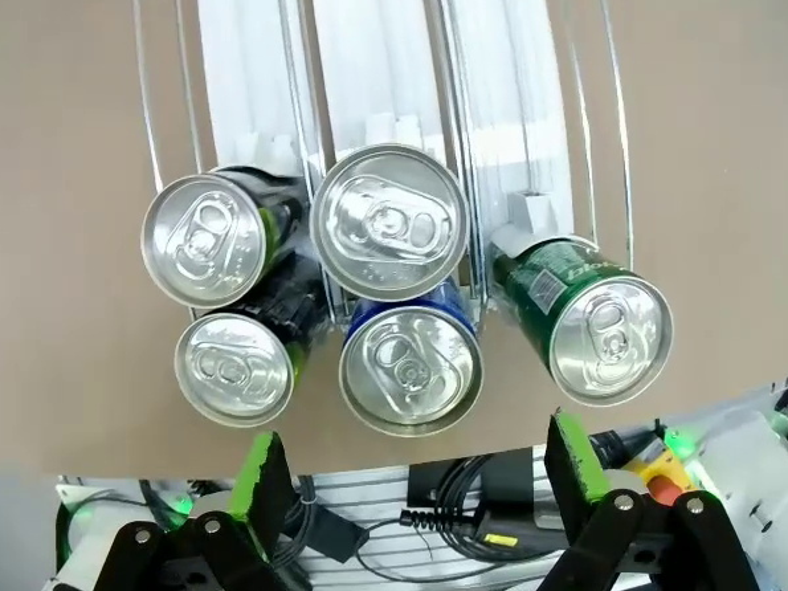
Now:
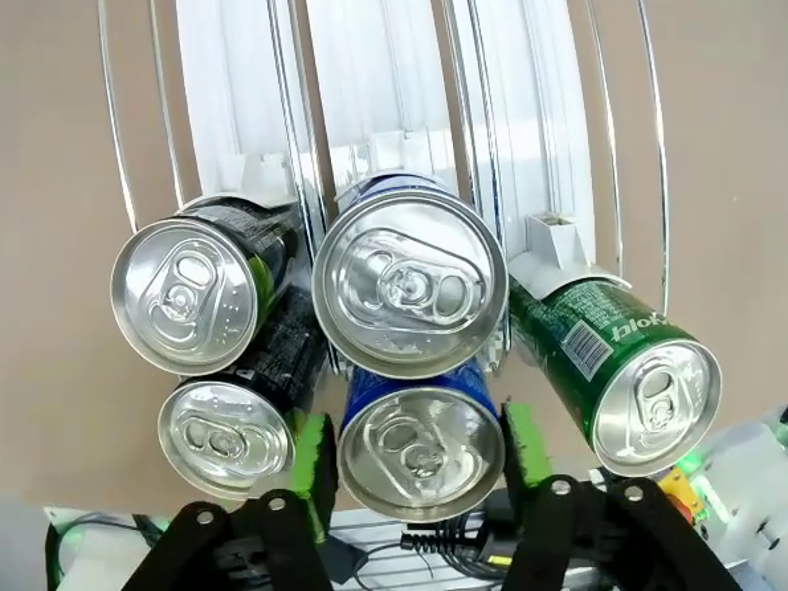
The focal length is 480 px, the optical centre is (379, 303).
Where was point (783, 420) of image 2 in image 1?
[777, 408]
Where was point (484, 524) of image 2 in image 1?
[481, 503]
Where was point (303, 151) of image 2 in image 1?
[309, 132]
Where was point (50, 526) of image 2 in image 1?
[62, 505]
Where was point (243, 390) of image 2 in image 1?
[250, 322]
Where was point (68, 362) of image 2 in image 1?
[89, 329]
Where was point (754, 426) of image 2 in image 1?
[748, 412]
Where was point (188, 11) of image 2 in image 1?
[209, 11]
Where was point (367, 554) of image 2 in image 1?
[367, 532]
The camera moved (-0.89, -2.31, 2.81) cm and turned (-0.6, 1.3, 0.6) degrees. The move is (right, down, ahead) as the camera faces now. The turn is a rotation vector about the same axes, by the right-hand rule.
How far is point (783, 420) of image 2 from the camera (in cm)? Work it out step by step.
Same point in image 1: (777, 408)
Lens distortion: too large to triangulate
Depth by eye ≈ 46.0 cm
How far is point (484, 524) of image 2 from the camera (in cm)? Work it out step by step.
Same point in image 1: (481, 503)
Lens distortion: too large to triangulate
Depth by eye ≈ 48.8 cm
